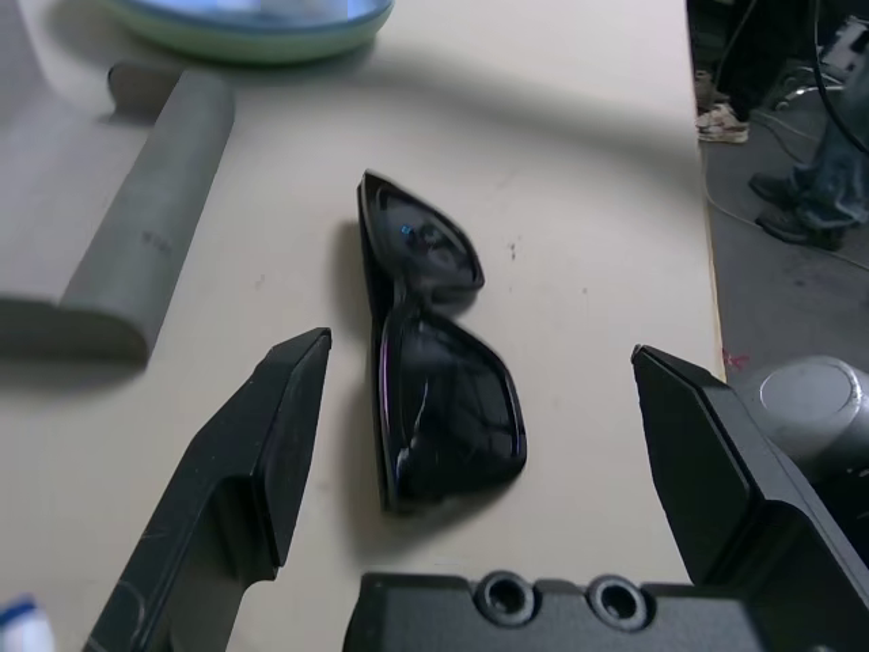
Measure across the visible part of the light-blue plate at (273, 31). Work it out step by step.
Physical size ~ 14.2 cm
Edge pixels: (135, 31), (376, 31)
Size in the image = 376 - 135 = 241 px
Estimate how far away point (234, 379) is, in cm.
18.2
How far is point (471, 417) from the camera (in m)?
0.174
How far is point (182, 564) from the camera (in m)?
0.065
